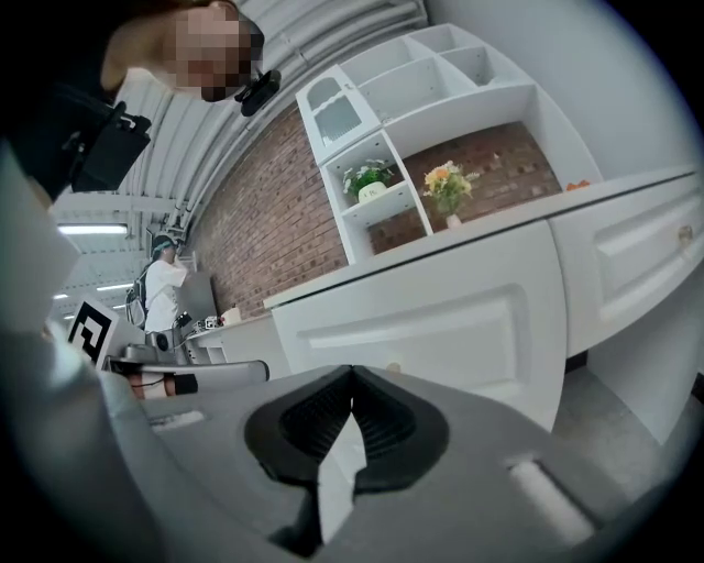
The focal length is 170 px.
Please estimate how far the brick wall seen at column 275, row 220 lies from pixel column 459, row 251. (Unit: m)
Roughly 1.338 metres in a straight line.
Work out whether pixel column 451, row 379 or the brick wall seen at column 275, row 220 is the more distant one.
The brick wall seen at column 275, row 220 is further away.
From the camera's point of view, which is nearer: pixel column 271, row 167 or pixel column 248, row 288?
Looks like pixel column 271, row 167.
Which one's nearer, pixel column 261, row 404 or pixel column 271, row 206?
The closer one is pixel column 261, row 404.
